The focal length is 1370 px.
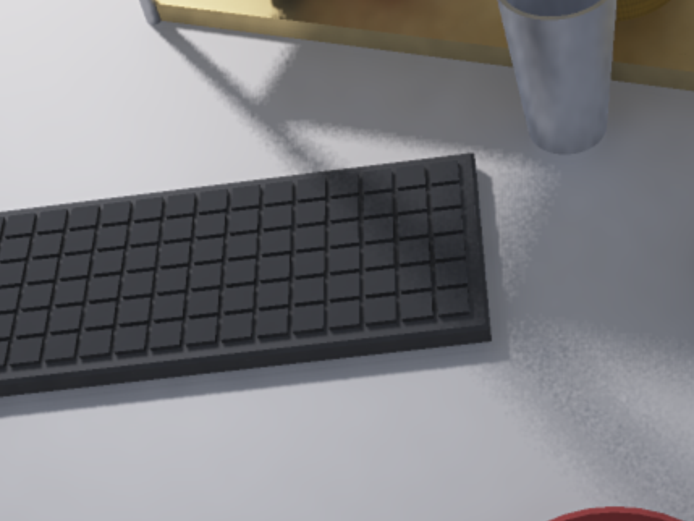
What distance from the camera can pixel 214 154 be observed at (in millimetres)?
836

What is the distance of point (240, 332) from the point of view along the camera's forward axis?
28.20 inches

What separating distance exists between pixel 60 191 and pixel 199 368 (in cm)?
18.3

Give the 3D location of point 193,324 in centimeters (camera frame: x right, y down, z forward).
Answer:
(-8.1, 3.4, 72.6)

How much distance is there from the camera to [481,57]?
0.846 meters

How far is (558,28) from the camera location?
0.704 meters

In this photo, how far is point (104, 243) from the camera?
77.8 cm

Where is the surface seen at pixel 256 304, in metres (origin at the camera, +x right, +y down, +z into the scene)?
(-0.048, 0.024, 0.731)

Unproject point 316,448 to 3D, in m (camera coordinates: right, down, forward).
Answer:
(-0.015, 0.093, 0.680)

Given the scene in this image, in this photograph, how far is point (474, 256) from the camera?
0.726m

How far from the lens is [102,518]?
26.59 inches

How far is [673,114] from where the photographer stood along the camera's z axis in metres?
0.790

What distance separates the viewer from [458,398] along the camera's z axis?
684mm
